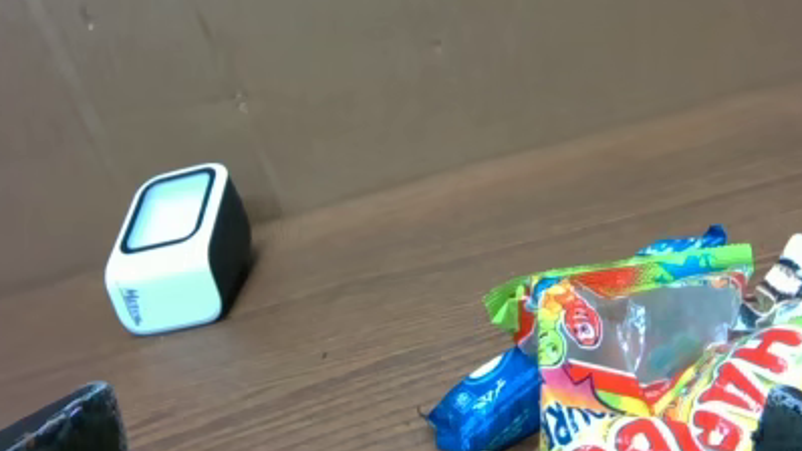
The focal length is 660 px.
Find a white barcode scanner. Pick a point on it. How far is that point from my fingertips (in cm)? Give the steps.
Where the fingertips would meet: at (434, 420), depth: about 9.5 cm
White barcode scanner: at (180, 256), depth: about 49.6 cm
Forward = object depth - fingertip depth = 49.6 - 9.5 = 40.1 cm
Right of the fingertips: about -19.4 cm
Down from the fingertips: about 2.3 cm
Straight-line distance = sqrt(forward^2 + right^2 + down^2) = sqrt(40.1^2 + (-19.4)^2 + 2.3^2) = 44.6 cm
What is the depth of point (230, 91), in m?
0.610
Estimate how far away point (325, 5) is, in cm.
58.0
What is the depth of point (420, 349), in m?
0.410
